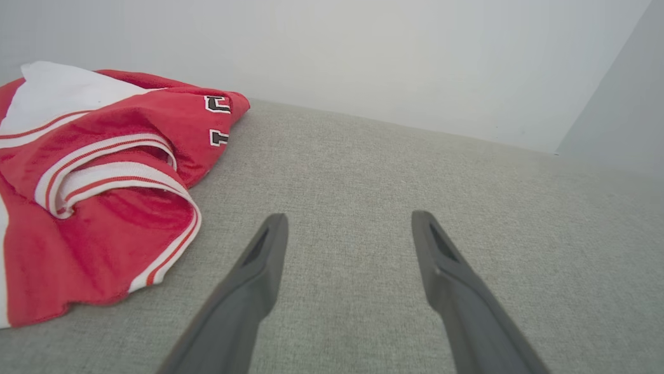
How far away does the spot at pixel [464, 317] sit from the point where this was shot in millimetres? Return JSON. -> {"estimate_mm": 66}
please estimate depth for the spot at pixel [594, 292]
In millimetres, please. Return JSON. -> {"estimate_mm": 231}
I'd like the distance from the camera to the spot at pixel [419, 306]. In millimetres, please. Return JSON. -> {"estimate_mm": 204}
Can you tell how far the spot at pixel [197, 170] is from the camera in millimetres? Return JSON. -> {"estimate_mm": 253}
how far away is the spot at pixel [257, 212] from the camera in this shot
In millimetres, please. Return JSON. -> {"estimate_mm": 246}
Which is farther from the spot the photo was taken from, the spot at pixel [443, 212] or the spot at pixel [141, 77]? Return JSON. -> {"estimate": "spot at pixel [141, 77]"}
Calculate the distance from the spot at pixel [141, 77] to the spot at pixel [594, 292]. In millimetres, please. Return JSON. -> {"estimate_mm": 479}
